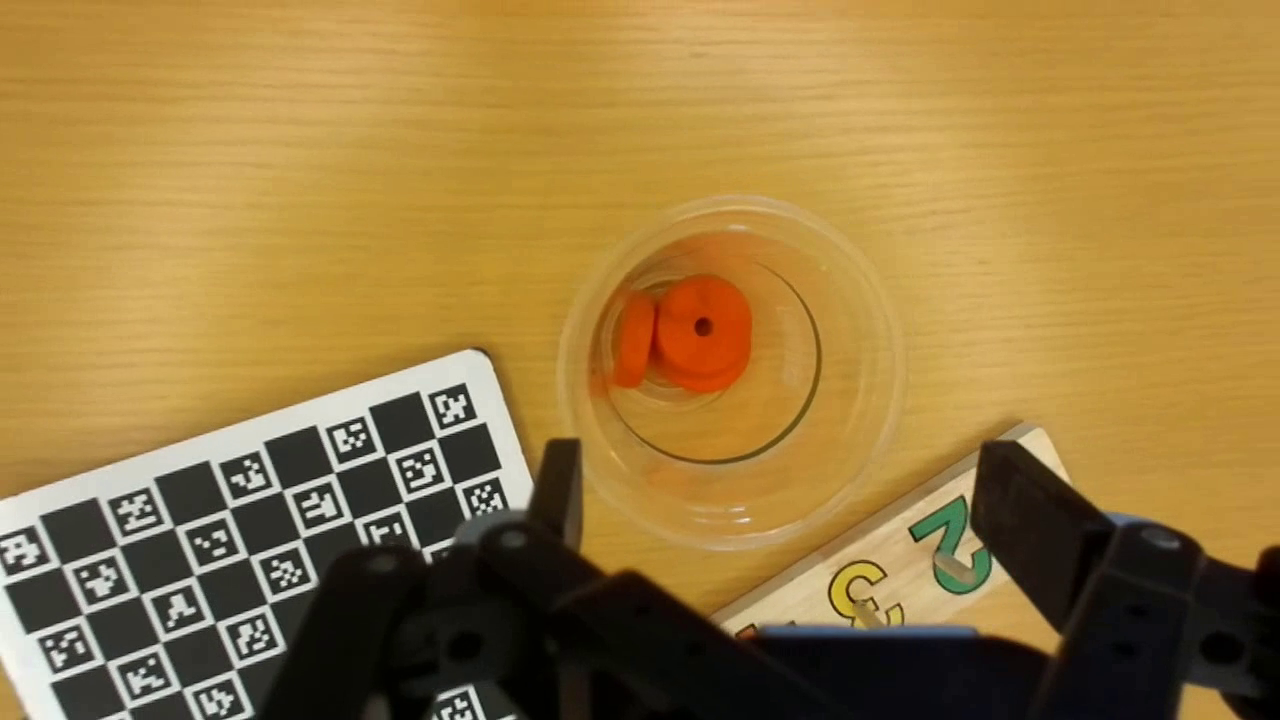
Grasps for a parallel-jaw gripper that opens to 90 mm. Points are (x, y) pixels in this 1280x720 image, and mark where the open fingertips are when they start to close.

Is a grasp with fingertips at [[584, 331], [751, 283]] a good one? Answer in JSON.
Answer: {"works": true}

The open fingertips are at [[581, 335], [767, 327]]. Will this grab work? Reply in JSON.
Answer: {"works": true}

